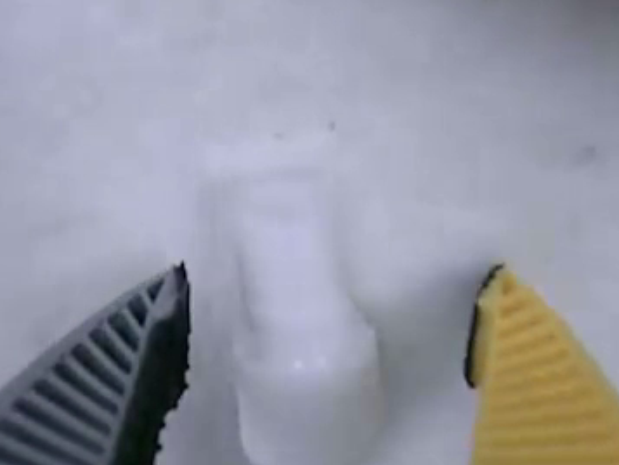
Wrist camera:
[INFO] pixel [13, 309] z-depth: 15.1cm
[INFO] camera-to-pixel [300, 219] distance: 13.8cm
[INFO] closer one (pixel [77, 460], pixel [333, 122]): pixel [77, 460]
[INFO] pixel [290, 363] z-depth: 14.0cm
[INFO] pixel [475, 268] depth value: 13.9cm
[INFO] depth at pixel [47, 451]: 9.2cm
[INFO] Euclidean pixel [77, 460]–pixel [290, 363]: 5.4cm
